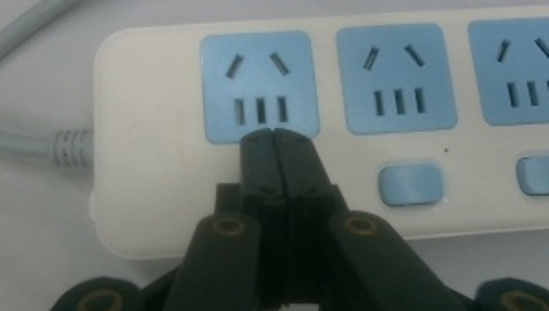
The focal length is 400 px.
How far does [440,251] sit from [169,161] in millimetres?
101

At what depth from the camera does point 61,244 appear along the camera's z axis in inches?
5.29

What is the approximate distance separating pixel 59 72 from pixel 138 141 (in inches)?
2.25

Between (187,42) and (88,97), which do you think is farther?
(88,97)

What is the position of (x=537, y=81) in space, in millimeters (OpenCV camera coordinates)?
(81, -23, 130)

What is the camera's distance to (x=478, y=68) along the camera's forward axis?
128 millimetres

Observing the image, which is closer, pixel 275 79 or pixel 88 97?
pixel 275 79

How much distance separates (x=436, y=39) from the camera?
128 mm

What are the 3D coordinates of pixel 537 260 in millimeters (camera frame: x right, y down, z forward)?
(94, 38, 154)

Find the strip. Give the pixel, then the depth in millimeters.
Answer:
(363, 127), 121 millimeters

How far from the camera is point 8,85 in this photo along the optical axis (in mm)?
139

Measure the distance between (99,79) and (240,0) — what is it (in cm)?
6.7

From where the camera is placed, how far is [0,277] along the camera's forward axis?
0.429ft

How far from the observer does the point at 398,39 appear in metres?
0.126

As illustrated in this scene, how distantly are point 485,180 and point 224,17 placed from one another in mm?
106

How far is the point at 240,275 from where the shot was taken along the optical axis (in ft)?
0.200

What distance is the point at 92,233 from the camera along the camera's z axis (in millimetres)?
136
